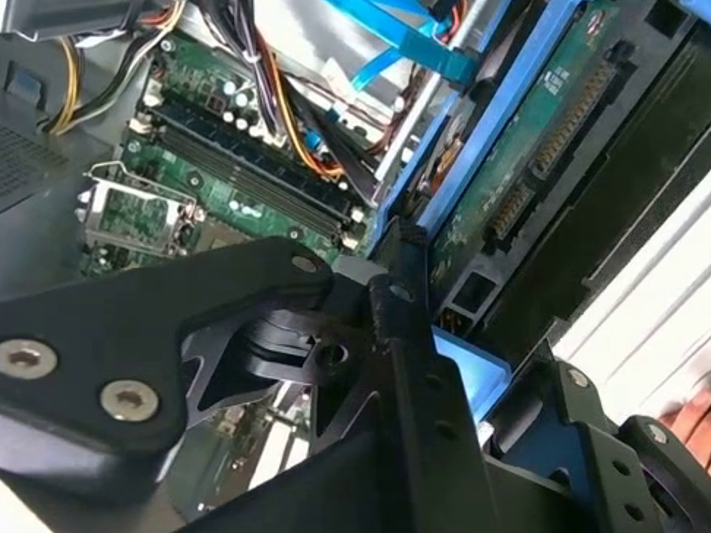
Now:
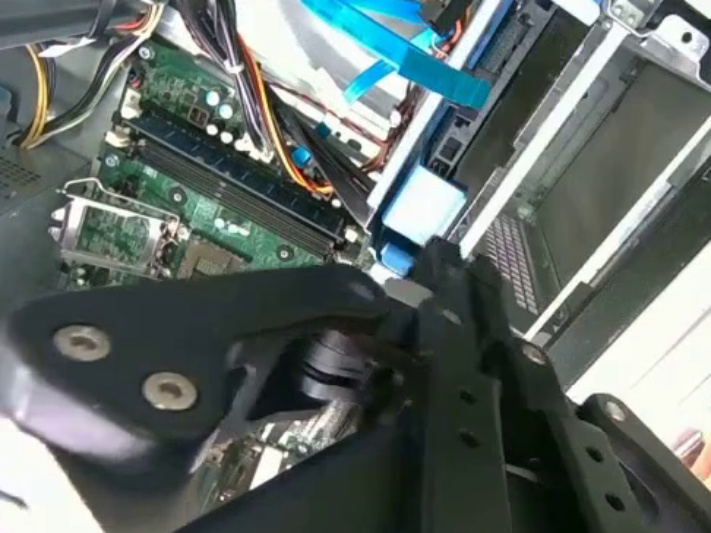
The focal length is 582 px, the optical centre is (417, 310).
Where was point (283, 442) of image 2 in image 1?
[290, 417]
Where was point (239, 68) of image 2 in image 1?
[256, 58]
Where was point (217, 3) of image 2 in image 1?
out of view
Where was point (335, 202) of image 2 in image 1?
[342, 185]
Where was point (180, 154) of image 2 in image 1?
[198, 139]
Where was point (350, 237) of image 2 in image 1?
[356, 218]
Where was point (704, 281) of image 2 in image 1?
[688, 262]
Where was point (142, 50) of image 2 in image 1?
[164, 43]
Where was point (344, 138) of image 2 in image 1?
[350, 125]
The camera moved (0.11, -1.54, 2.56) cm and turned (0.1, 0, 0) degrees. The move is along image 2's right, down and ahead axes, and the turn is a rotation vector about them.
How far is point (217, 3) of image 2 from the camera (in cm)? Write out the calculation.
In image 1: out of view, so can't triangulate
Depth by eye: about 25.5 cm
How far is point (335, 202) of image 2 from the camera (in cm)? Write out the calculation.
In image 1: (342, 185)
Lens distortion: small
Corrected for the turn = (342, 185) rotated by (-0.1, 0, 0) degrees = (342, 186)
Shift in y = 186 - 202 = -16 px
Pixels from centre = 186 - 310 = -124 px
Depth = (focal length * move down - pixels from centre * move ahead) / shift = (582 * (-1.54) - (-124) * 2.56) / (-16) = (-896.28 - (-317.44)) / (-16) = -578.84 / (-16) = 36.2 cm
